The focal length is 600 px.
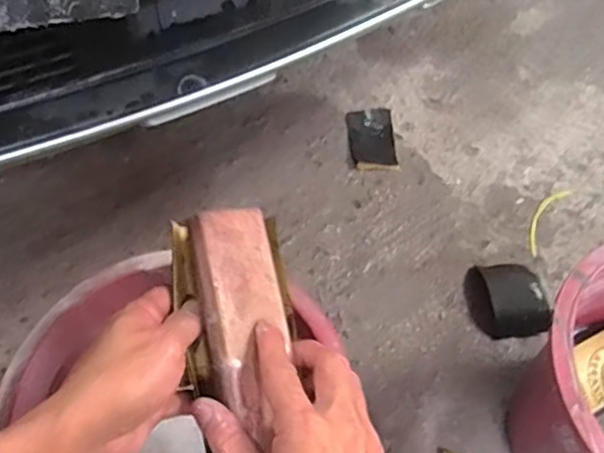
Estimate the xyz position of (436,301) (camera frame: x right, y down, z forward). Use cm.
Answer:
(17.5, 9.7, 77.8)

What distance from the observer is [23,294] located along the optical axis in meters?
0.762

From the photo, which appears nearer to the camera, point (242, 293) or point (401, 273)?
point (242, 293)

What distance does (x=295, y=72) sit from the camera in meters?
1.024

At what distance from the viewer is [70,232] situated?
810 mm

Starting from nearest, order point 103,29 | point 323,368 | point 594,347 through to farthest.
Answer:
point 323,368, point 103,29, point 594,347

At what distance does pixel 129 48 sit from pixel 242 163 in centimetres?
43.1

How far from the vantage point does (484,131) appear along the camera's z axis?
3.161 feet

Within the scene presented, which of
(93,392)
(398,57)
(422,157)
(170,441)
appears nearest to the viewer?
(93,392)

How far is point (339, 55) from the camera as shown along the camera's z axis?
1.059 m

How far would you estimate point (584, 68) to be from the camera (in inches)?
42.03

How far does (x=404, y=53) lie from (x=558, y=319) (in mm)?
671

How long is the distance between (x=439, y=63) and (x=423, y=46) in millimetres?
50

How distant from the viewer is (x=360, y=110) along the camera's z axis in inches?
38.59

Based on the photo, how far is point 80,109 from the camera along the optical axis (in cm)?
48.0

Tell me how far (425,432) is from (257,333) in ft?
1.275

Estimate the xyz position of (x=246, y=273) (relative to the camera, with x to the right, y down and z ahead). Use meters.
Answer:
(-0.037, 0.031, 0.398)

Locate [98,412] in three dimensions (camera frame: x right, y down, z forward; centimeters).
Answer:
(-10.7, 9.8, 31.4)

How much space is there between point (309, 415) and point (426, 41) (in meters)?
0.909

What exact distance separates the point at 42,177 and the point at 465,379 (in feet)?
2.111

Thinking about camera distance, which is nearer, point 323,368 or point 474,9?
point 323,368

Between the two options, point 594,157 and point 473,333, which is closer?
point 473,333

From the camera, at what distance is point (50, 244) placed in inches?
31.40
